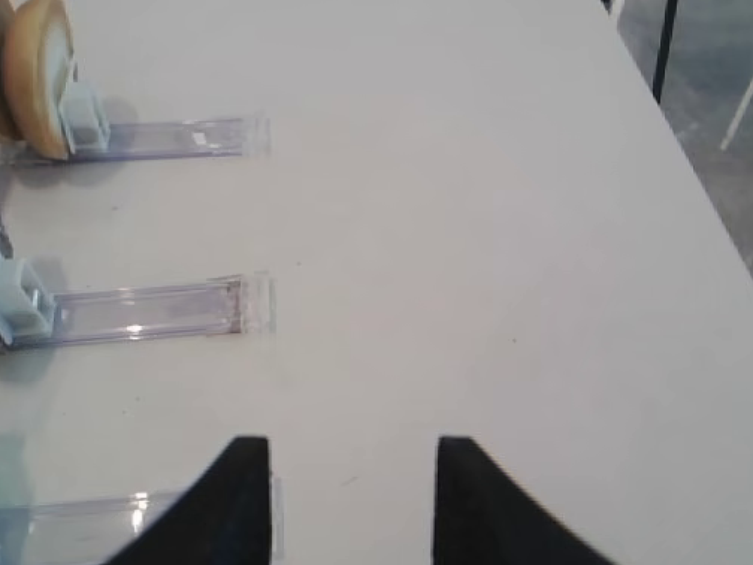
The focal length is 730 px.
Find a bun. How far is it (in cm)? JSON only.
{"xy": [39, 44], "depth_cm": 41.2}
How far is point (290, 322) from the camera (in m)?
0.399
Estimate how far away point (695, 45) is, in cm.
202.3
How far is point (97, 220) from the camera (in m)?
0.449
